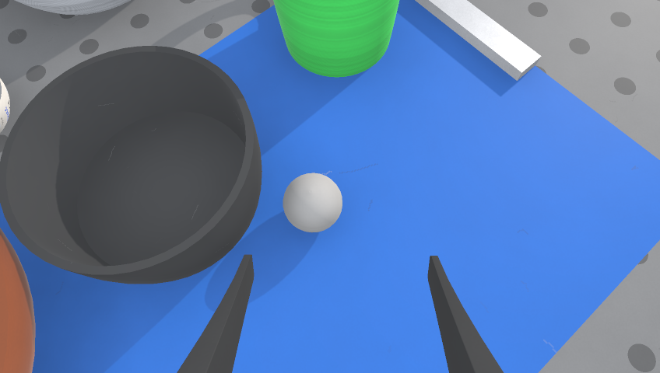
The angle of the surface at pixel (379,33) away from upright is 4 deg.
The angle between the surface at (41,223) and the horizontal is 86 deg.
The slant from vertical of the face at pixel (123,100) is 8 deg.
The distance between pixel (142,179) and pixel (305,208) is 9.5 centimetres.
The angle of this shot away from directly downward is 22 deg.
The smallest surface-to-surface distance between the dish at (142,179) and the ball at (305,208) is 1.2 centimetres.
